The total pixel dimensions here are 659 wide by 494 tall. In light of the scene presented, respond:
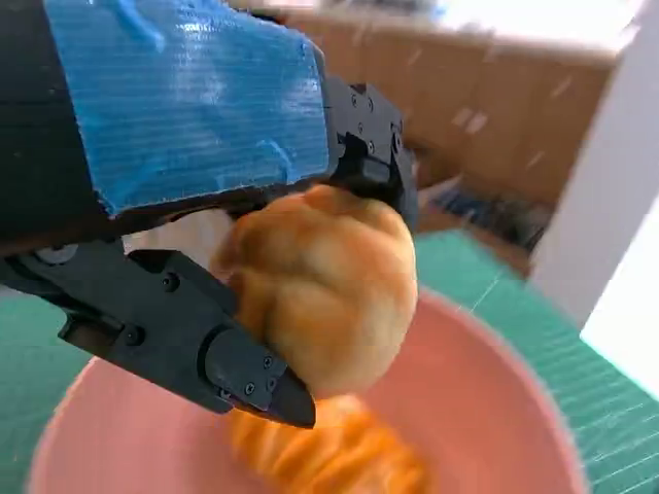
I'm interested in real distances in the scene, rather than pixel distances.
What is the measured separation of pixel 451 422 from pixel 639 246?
757 mm

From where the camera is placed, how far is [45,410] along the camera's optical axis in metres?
0.257

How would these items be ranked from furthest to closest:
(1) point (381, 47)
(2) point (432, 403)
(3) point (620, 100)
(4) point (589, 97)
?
(1) point (381, 47), (4) point (589, 97), (3) point (620, 100), (2) point (432, 403)

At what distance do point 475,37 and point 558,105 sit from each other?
437mm

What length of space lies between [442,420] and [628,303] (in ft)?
2.729

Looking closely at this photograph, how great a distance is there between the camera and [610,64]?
1249 mm

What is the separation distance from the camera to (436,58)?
171.8 cm

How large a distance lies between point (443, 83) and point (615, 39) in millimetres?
608

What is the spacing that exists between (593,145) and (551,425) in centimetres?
76.8

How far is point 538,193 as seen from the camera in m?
1.523

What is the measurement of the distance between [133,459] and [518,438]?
0.178 meters

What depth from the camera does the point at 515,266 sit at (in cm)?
128.8

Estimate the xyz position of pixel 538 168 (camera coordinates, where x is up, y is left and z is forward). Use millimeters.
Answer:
(303, -781, 1493)

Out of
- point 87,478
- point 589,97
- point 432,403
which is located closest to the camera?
point 87,478

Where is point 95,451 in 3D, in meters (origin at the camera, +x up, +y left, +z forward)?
(-0.080, 0.092, 0.158)

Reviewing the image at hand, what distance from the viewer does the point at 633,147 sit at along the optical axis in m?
0.710

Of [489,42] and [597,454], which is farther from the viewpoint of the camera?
[489,42]

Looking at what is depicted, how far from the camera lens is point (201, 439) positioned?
0.211 m

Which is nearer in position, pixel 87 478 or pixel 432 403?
pixel 87 478

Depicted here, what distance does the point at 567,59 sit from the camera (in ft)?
4.366

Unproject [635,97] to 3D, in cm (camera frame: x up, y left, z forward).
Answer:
(26.3, -53.1, 69.0)

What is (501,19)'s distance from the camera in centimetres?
163.5

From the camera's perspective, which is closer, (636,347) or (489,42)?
(636,347)
